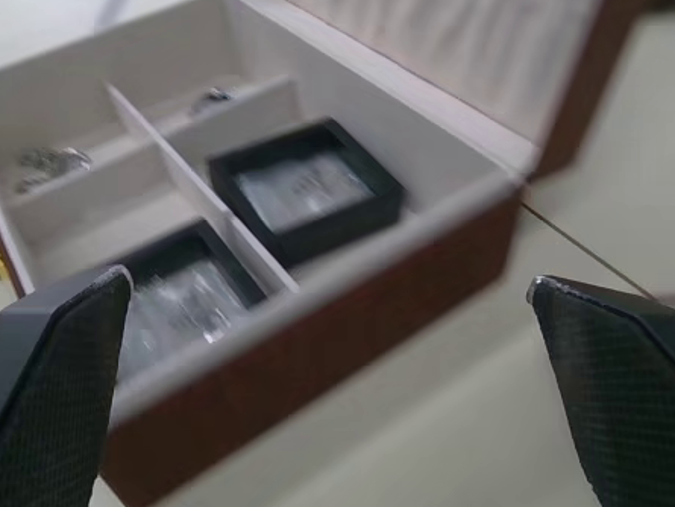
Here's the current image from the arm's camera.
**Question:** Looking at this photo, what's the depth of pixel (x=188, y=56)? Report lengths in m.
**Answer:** About 0.341 meters from the camera.

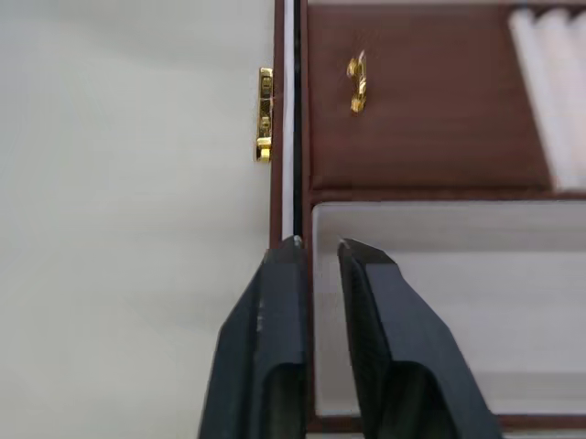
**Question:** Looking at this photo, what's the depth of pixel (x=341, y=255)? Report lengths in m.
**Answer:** About 0.092 meters from the camera.

